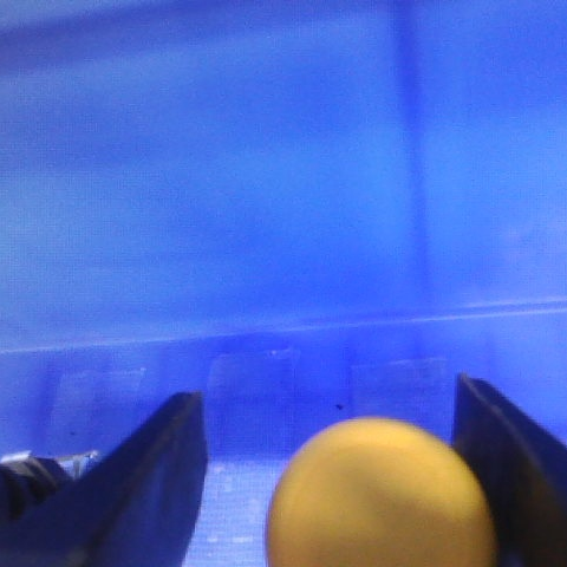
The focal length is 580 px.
1. Fingertips to the yellow button @ x=379, y=496, what's the distance (centimeters)? Round it. Return JSON.
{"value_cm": 2}
